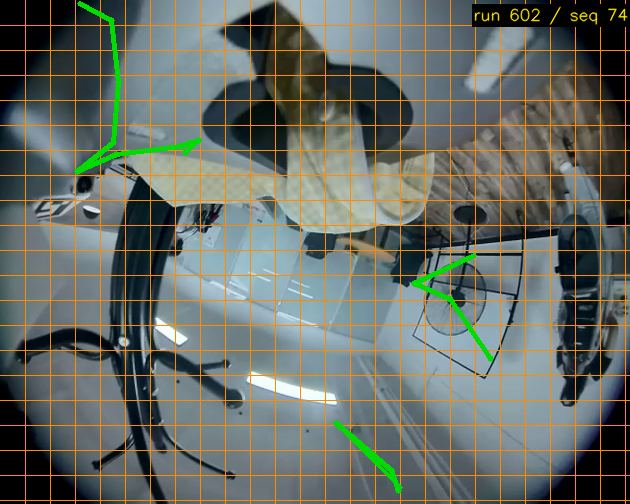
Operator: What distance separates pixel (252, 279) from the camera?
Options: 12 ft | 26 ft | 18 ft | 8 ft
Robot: 8 ft
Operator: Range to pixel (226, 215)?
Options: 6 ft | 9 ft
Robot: 9 ft
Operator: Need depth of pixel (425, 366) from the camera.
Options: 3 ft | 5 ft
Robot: 5 ft
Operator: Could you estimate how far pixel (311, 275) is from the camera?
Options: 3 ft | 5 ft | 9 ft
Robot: 9 ft
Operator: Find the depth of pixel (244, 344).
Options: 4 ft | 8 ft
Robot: 8 ft
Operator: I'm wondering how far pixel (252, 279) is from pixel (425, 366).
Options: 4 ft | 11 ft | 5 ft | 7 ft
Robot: 11 ft
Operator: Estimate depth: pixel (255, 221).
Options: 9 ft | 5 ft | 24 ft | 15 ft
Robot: 9 ft
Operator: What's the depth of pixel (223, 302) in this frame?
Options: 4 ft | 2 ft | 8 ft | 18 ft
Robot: 8 ft
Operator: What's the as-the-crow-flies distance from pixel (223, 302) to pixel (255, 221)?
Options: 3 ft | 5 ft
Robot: 5 ft
